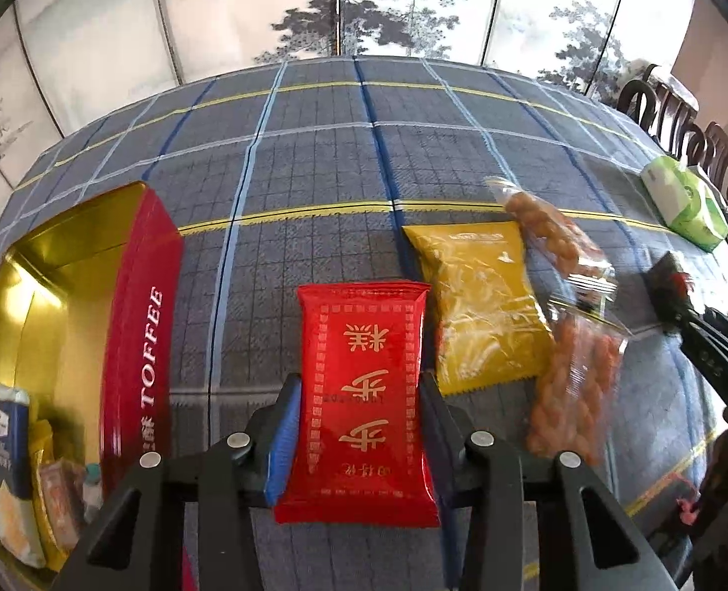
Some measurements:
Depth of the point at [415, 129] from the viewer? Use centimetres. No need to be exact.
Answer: 24 centimeters
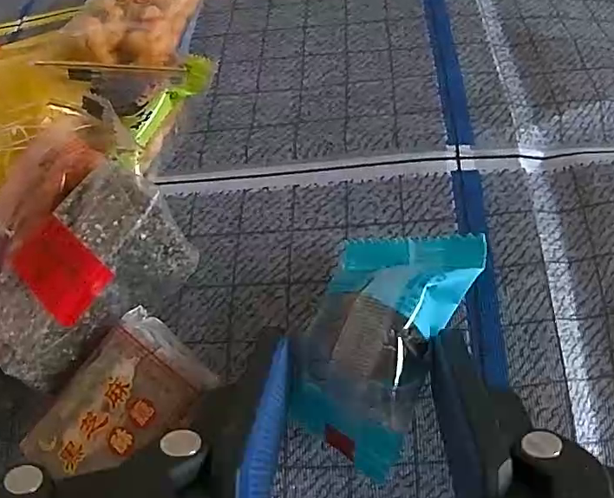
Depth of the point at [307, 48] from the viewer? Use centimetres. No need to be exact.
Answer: 19 centimeters
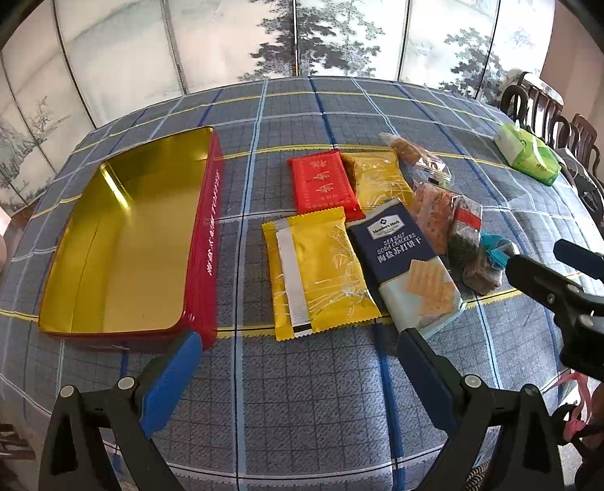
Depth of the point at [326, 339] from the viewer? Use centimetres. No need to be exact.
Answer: 16 centimeters
